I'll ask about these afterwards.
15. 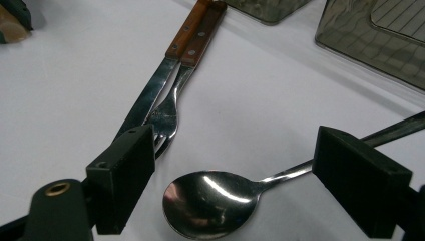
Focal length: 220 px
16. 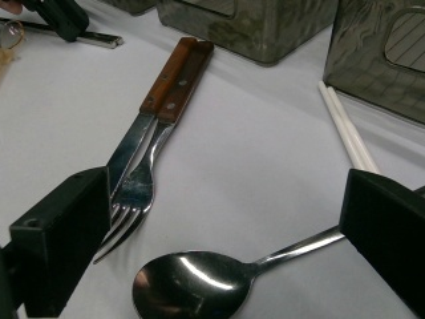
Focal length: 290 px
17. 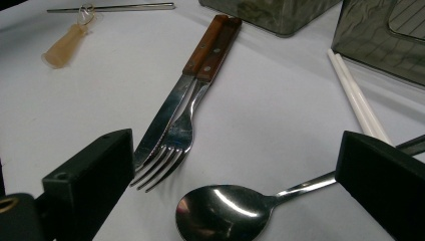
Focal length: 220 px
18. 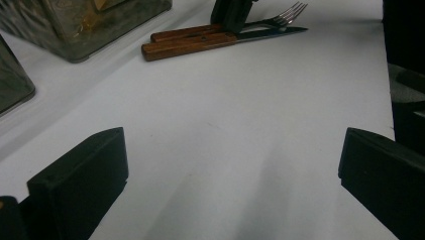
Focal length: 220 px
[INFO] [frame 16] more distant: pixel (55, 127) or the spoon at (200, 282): Pixel (55, 127)
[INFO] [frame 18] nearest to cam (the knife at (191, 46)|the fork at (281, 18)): The knife
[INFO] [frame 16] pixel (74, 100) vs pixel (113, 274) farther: Pixel (74, 100)
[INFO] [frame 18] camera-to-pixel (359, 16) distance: 0.327 metres
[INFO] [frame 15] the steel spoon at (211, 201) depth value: 0.106 metres
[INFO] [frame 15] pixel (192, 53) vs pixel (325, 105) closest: Pixel (325, 105)
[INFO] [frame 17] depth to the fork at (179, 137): 0.156 metres
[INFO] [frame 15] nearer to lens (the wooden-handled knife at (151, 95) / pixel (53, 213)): Pixel (53, 213)
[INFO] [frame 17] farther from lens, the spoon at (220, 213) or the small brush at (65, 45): The small brush
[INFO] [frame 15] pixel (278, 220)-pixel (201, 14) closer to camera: Pixel (278, 220)
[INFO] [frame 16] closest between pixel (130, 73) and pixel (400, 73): Pixel (400, 73)
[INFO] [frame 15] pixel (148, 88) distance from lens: 0.166 metres
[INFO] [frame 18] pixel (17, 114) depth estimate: 0.153 metres
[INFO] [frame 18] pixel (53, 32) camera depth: 0.173 metres
